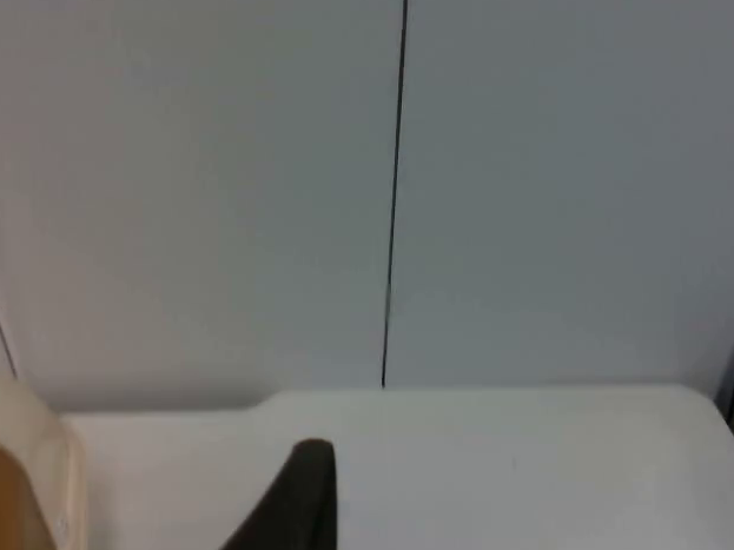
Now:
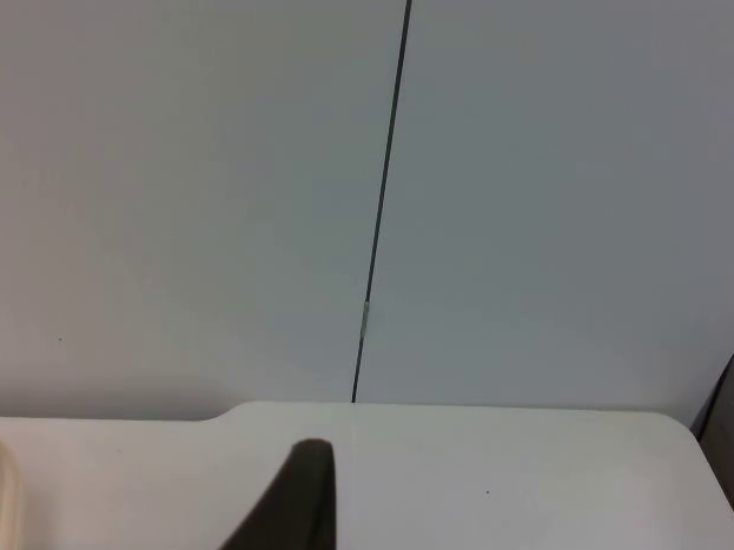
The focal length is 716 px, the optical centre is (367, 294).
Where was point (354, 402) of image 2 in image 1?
[382, 383]
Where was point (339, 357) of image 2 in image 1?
[368, 343]
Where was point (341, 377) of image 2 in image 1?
[370, 363]
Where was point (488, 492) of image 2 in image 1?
[516, 464]
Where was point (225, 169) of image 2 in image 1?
[253, 167]
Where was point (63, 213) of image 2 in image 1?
[109, 217]
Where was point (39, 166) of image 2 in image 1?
[87, 174]
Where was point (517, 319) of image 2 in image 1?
[534, 298]
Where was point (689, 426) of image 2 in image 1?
[714, 396]
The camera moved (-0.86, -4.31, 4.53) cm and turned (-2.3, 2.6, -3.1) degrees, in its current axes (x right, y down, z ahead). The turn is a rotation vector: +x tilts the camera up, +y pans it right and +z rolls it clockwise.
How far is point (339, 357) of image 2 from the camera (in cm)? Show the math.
In image 1: (368, 343)
Lens distortion: small
Without the rotation = (368, 343) rotated by (2.3, -2.6, 3.1) degrees = (334, 313)
Parallax in y = 313 - 357 = -44 px
Pixels from centre = 313 - 294 = 19 px
Depth = (focal length * move down - pixels from centre * move ahead) / parallax = (716 * (-4.31) - 19 * 4.53) / (-44) = (-3085.96 - 86.07) / (-44) = -3172.03 / (-44) = 72.1 cm
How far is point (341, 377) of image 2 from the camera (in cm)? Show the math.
In image 1: (370, 363)
Lens distortion: small
Without the rotation = (370, 363) rotated by (2.3, -2.6, 3.1) degrees = (335, 333)
Parallax in y = 333 - 377 = -44 px
Pixels from centre = 333 - 294 = 39 px
Depth = (focal length * move down - pixels from centre * move ahead) / parallax = (716 * (-4.31) - 39 * 4.53) / (-44) = (-3085.96 - 176.67) / (-44) = -3262.63 / (-44) = 74.2 cm
